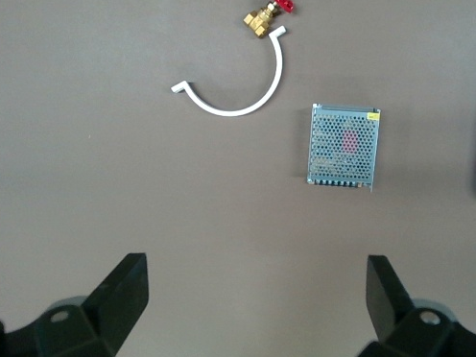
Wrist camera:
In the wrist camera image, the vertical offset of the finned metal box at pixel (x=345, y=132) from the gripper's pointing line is three centimetres up.
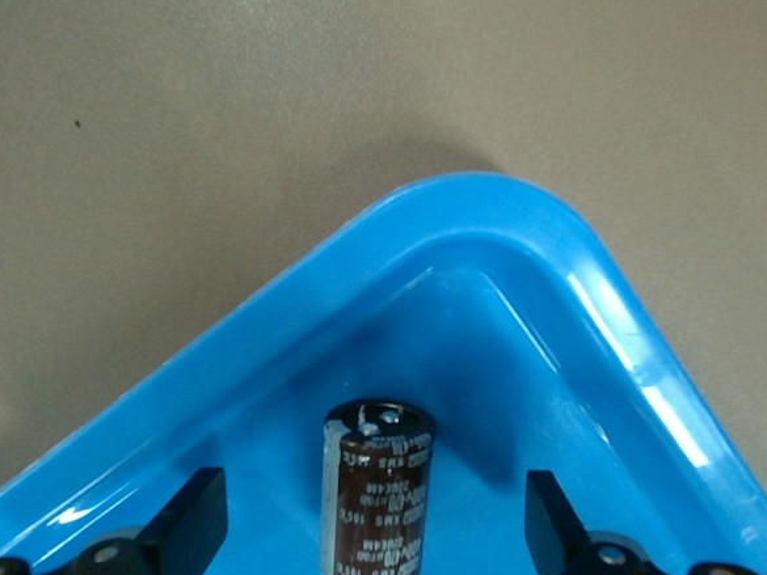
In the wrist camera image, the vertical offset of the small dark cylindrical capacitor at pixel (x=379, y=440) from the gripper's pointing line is three centimetres up.
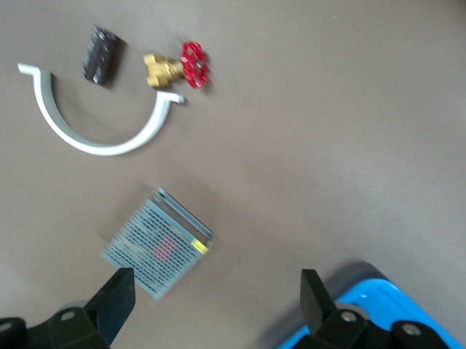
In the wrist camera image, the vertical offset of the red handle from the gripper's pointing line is eighteen centimetres up.
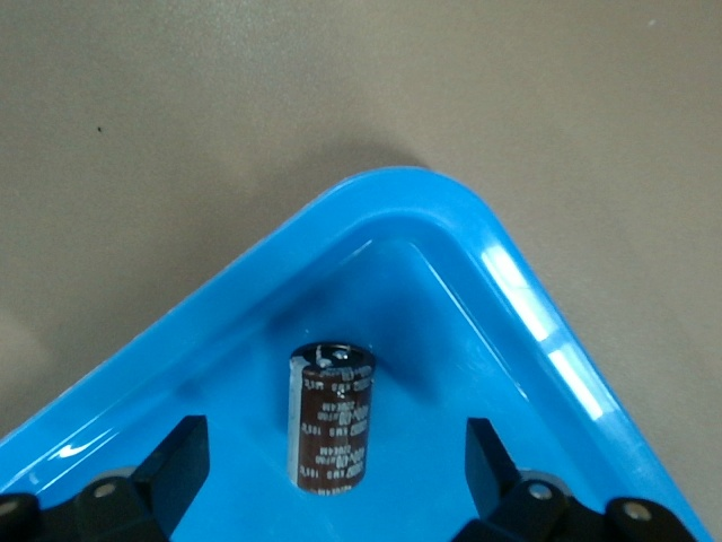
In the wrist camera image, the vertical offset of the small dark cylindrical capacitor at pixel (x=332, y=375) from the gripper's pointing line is three centimetres up.
